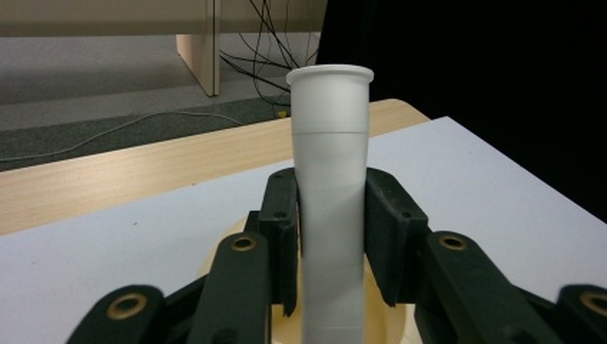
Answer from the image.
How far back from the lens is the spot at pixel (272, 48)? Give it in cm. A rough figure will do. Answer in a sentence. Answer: Seen from the camera, the spot at pixel (272, 48) lies at a depth of 222 cm.
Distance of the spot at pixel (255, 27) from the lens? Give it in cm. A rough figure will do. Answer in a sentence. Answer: From the lens, the spot at pixel (255, 27) is about 156 cm away.
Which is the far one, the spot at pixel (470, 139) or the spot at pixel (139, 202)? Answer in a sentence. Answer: Of the spot at pixel (470, 139) and the spot at pixel (139, 202), the one sitting further away is the spot at pixel (470, 139).
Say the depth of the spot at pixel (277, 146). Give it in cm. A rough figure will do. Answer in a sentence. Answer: From the viewpoint of this photo, the spot at pixel (277, 146) is 40 cm away.
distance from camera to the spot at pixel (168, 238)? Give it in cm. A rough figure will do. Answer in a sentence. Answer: Relative to the camera, the spot at pixel (168, 238) sits at a depth of 25 cm.
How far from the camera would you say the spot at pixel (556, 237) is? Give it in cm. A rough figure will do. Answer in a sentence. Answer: The spot at pixel (556, 237) is at a depth of 33 cm.
